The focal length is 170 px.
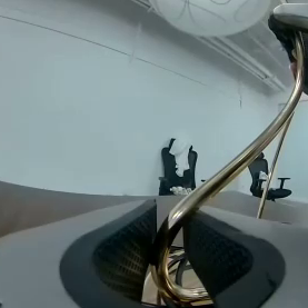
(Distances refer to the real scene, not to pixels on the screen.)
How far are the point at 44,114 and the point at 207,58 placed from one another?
2671 millimetres

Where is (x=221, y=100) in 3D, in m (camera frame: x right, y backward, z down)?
(1.242, -2.794, -0.948)

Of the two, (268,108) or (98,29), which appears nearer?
(98,29)

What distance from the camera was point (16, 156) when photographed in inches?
61.37

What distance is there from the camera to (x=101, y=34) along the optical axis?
1.737m

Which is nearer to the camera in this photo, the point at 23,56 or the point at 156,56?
the point at 23,56

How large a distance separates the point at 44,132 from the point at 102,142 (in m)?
0.661

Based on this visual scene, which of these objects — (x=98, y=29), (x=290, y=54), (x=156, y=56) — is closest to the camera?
(x=290, y=54)

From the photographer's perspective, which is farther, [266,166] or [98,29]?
[266,166]

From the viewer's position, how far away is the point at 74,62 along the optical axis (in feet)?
5.475

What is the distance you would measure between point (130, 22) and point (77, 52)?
2.903 feet

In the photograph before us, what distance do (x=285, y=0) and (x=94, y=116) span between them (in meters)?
3.621

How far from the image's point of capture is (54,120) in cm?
169.2

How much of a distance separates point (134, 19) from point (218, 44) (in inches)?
53.58

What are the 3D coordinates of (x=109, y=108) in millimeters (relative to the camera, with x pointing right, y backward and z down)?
(-542, -1940, -532)

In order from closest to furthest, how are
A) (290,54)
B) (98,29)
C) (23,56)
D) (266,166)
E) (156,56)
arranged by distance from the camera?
(290,54) → (23,56) → (98,29) → (156,56) → (266,166)

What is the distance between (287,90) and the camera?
3222 mm

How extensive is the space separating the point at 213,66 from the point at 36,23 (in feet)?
9.185

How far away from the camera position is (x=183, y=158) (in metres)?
2.259

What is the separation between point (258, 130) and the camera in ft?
11.301

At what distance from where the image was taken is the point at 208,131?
2691 mm

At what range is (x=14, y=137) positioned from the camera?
60.10 inches

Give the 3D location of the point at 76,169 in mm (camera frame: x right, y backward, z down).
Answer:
(-874, -1865, 196)
